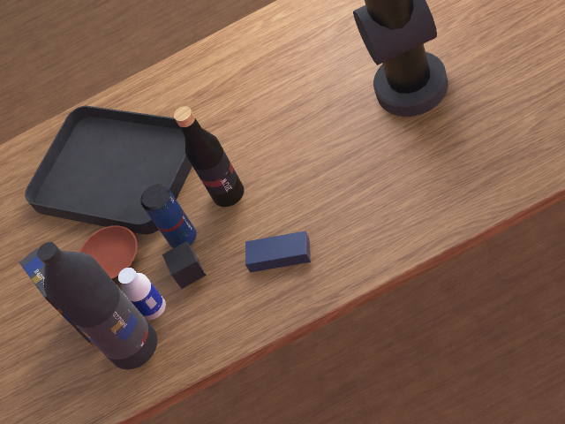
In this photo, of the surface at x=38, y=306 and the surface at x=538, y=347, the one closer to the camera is the surface at x=38, y=306.
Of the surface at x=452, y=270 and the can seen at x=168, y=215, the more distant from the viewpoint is the surface at x=452, y=270.
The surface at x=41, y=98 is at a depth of 3.06 m.
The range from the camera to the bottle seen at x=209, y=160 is 1.66 m.
